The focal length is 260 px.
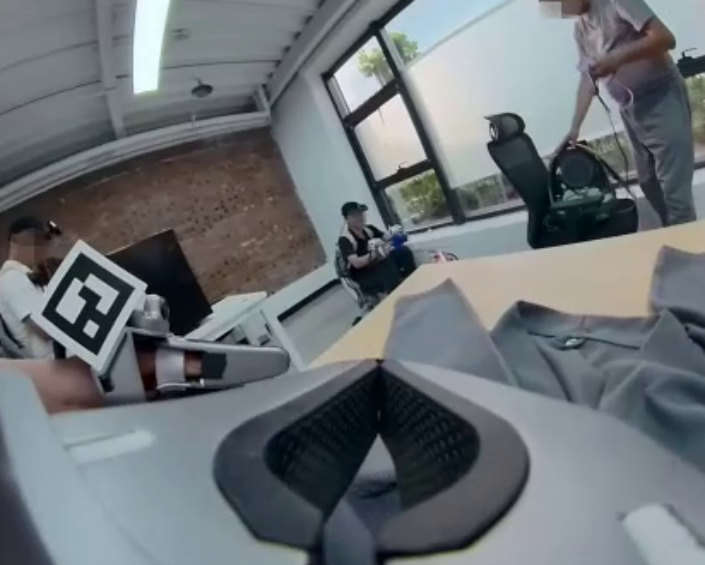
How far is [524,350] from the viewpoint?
0.843 ft

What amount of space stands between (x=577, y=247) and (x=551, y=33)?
6.199 feet

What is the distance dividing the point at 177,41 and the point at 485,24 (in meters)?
2.46

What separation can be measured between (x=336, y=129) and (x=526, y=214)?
6.941ft

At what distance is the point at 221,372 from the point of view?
178 mm

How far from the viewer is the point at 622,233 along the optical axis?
0.78 meters

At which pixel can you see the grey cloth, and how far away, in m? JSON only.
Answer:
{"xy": [594, 360], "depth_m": 0.190}

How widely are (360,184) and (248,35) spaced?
1.88 metres

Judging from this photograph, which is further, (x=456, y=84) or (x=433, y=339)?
(x=456, y=84)

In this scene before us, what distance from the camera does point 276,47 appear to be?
194.7cm

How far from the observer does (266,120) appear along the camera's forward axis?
2.85m

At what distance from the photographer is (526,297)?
0.34 metres

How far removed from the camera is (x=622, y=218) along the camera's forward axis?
805 millimetres

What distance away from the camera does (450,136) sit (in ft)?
6.20

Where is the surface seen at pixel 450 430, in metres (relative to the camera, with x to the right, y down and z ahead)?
(0.031, 0.050, 0.078)

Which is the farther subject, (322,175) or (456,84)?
(322,175)

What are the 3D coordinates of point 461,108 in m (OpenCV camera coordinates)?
(0.881, -1.417, 1.693)

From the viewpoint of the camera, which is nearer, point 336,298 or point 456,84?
point 456,84
